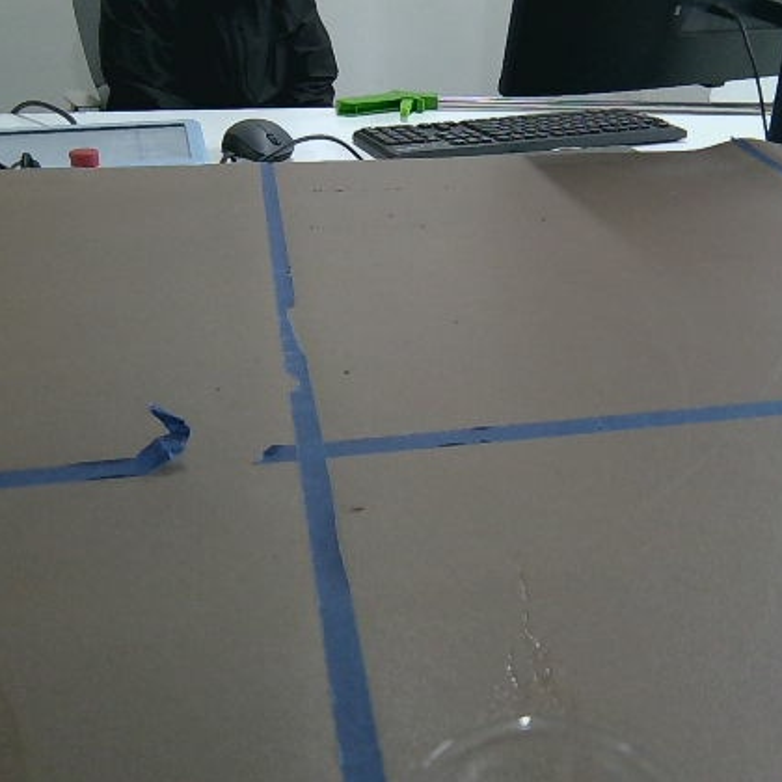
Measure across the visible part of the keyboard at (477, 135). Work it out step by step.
Real span ≈ 43.7 cm
Edge pixels: (356, 143), (668, 123)
Span in pixels = √((668 − 356)² + (143 − 123)²) = 313 px
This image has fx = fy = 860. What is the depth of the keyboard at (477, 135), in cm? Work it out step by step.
Distance from the camera = focal length × real span / span in pixels = 860 × 43.7 / 313 = 120.1 cm
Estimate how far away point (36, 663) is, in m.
0.228
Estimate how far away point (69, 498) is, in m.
0.291
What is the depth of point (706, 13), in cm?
80.9
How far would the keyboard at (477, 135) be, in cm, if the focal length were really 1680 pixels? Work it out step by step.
Distance from the camera = focal length × real span / span in pixels = 1680 × 43.7 / 313 = 234.6 cm
